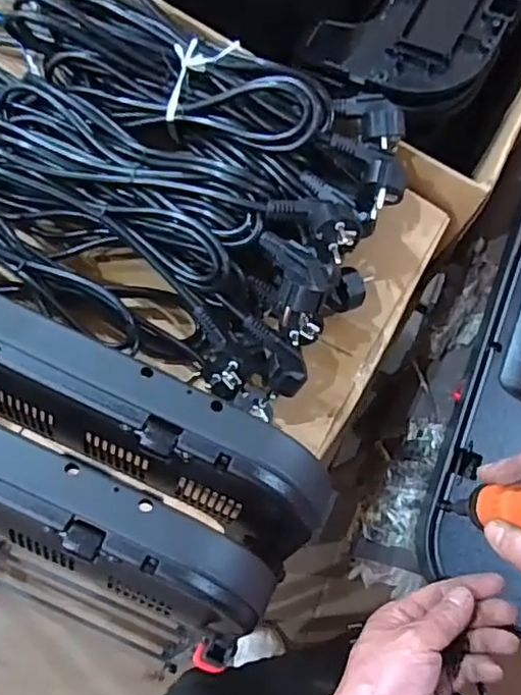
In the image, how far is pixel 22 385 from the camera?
1.358 ft

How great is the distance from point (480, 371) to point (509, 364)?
2.6 centimetres

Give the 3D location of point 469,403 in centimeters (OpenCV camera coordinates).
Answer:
(19.9, 5.8, 57.5)

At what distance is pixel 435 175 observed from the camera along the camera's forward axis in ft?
1.911

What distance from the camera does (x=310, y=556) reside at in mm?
1312

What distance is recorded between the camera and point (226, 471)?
15.67 inches

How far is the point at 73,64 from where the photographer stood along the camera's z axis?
57.1cm

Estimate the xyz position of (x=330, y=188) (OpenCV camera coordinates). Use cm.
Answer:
(6.0, -12.4, 52.8)

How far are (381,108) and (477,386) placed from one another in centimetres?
25.8

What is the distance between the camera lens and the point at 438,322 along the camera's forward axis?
0.661m

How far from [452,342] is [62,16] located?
1.464ft

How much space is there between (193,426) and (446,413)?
310 millimetres

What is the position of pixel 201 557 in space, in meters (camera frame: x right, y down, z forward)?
(-0.037, 0.138, 0.385)

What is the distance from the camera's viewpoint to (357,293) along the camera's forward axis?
532 mm

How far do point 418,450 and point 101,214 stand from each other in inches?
14.14

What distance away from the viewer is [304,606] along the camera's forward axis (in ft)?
4.237

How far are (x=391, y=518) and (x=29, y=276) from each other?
0.382 metres

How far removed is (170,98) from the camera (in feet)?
1.763
